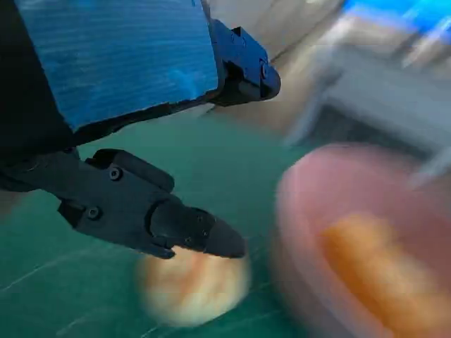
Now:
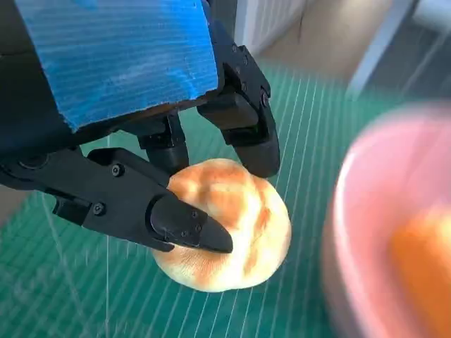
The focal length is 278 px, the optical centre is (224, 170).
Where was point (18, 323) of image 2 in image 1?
out of view
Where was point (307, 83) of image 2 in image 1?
[244, 131]
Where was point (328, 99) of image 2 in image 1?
[260, 144]
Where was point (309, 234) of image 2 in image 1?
[251, 240]
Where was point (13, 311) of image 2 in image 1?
out of view
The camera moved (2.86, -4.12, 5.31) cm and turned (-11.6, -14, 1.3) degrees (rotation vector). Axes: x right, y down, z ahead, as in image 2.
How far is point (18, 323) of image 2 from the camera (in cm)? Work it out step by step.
Match in image 1: out of view, so can't triangulate
Depth: about 18.0 cm
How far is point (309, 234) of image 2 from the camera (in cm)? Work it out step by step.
Match in image 1: (251, 240)
Lens distortion: small
Without the rotation = (251, 240) rotated by (11.6, 14, -1.3) degrees = (322, 183)
Parallax in y = 183 - 234 = -51 px
Pixels from centre = 183 - 170 = 13 px
Depth = (focal length * move down - pixels from centre * move ahead) / parallax = (278 * (-4.12) - 13 * 5.31) / (-51) = (-1145.36 - 69.03) / (-51) = -1214.39 / (-51) = 23.8 cm
